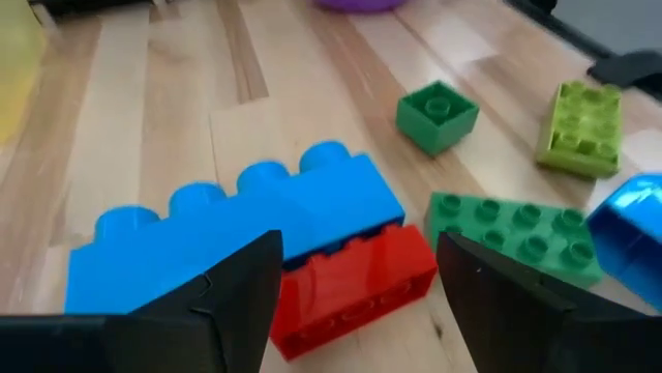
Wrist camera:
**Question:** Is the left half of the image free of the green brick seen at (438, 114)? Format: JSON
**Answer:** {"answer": "yes"}

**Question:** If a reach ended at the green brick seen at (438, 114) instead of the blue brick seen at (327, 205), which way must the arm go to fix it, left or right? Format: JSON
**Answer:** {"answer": "left"}

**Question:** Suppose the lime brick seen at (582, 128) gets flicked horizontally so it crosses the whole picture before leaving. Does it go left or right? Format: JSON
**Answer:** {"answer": "left"}

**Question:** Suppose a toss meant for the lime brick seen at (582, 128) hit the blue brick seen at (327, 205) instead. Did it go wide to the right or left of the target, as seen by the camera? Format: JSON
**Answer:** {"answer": "left"}

